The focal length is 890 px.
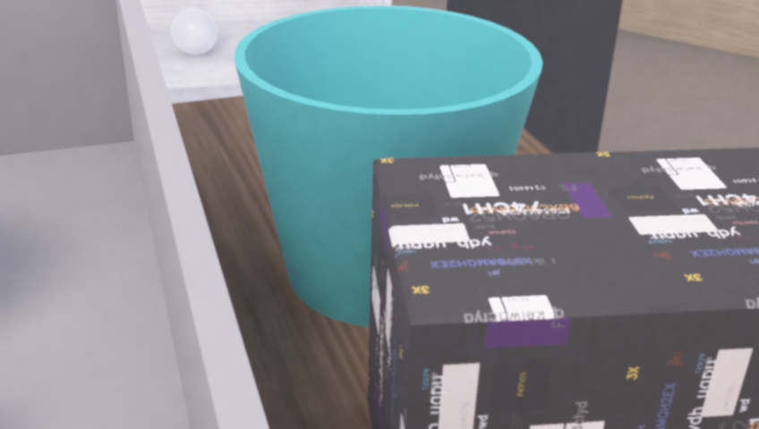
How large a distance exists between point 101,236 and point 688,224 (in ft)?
0.661

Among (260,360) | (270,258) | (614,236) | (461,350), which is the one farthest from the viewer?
(270,258)

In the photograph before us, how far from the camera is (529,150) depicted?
1.235 feet

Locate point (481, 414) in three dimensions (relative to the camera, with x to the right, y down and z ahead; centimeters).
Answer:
(1.9, 3.7, 16.2)

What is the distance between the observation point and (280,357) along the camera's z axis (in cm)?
25.6

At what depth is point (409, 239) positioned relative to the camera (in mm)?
172

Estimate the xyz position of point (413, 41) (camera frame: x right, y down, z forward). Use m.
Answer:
(0.011, -0.058, 0.295)

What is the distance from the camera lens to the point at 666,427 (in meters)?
0.170

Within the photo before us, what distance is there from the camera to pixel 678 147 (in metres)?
2.432

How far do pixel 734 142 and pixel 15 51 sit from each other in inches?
94.99

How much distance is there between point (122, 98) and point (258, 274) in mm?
114

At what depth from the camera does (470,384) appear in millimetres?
159

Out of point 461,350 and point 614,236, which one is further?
point 614,236

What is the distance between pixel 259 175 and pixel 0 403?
0.476 feet

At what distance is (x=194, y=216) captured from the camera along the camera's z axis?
0.581ft

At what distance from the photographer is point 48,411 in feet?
0.755

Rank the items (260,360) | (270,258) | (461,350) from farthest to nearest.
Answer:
1. (270,258)
2. (260,360)
3. (461,350)

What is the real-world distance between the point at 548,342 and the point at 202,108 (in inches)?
11.14

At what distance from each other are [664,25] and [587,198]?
3.236m

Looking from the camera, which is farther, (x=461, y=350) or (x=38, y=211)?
(x=38, y=211)

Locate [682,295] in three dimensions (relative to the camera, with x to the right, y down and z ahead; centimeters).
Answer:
(5.4, 1.4, 15.8)

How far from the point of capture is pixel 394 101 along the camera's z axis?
30.3 centimetres
